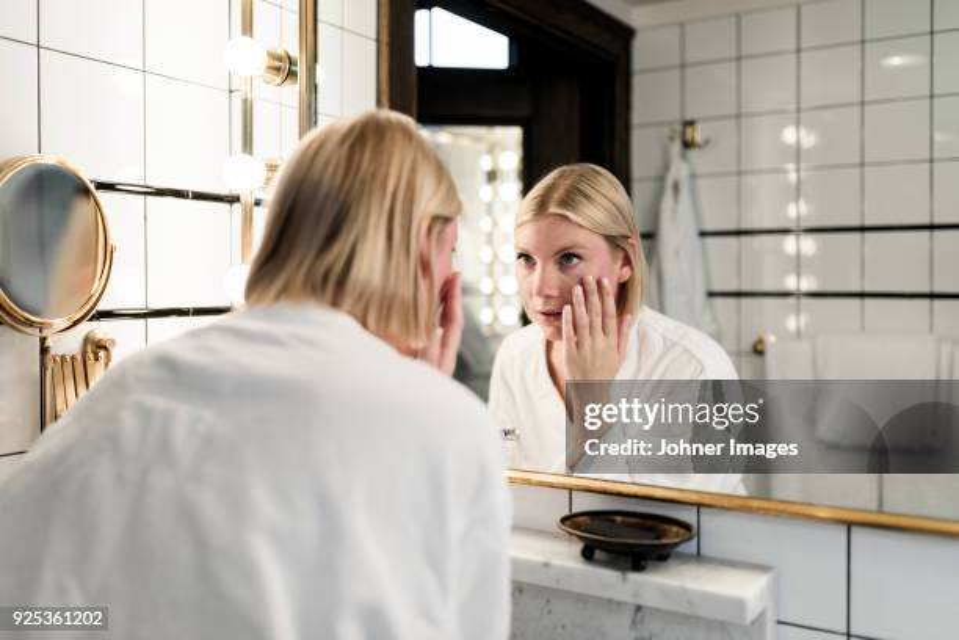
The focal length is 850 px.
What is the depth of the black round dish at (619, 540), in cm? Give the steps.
Edge pixels: (559, 522), (694, 536)
True span: about 18.4 cm
Apparent span = sqrt((694 - 559)^2 + (536 - 522)^2) = 136 px
Distance = focal length * true span / apparent span = 850 * 18.4 / 136 = 115.0 cm
